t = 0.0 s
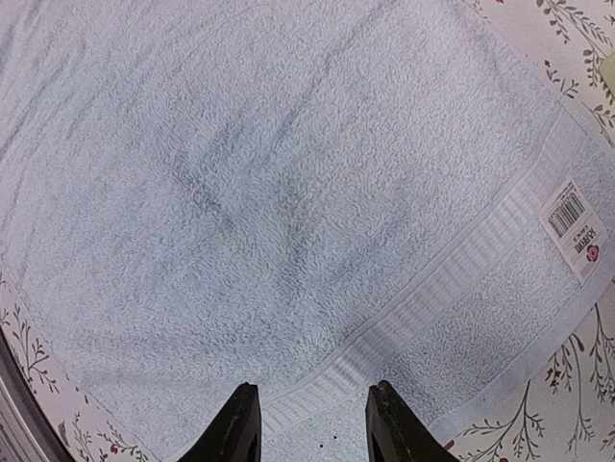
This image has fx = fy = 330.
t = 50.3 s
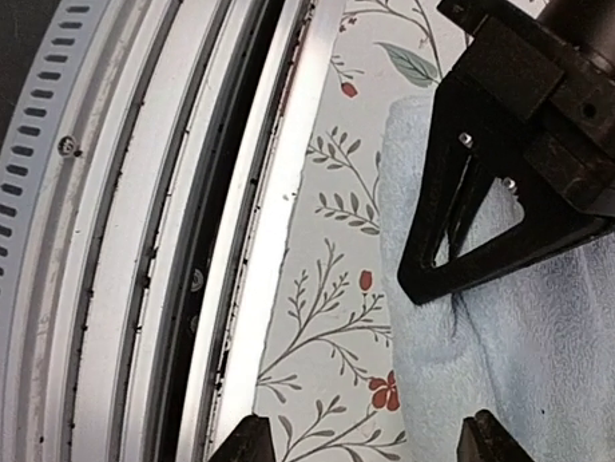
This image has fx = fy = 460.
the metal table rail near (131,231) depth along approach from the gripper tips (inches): 4
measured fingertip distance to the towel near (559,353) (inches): 5
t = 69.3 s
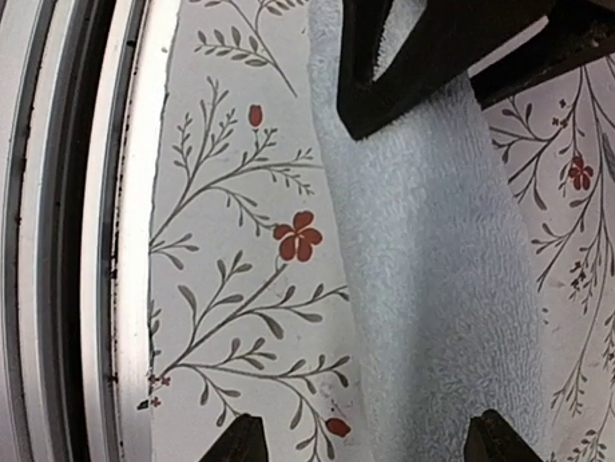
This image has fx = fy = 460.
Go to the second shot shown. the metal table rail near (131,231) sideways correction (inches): left 4
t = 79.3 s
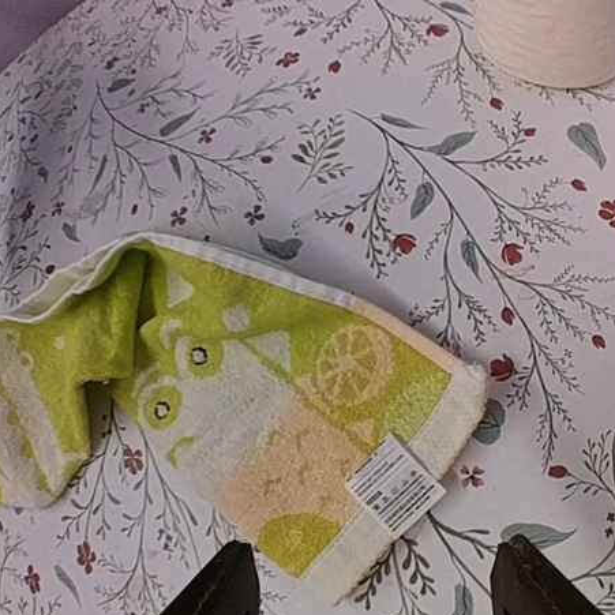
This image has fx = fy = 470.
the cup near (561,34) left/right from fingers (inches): right 4
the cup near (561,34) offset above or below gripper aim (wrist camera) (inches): up 6
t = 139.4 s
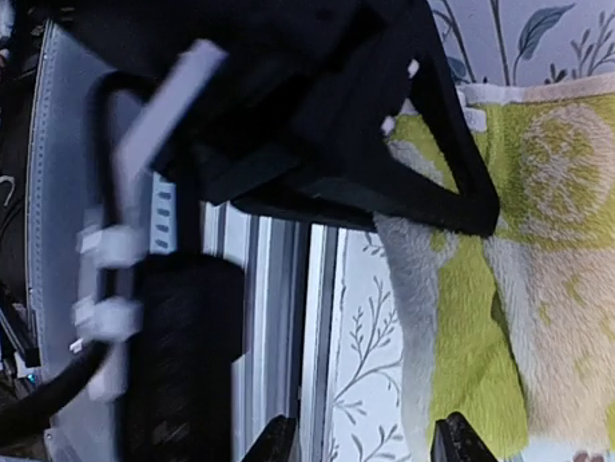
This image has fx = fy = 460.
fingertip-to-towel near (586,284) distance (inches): 4
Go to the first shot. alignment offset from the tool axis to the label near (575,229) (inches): right 5, up 1
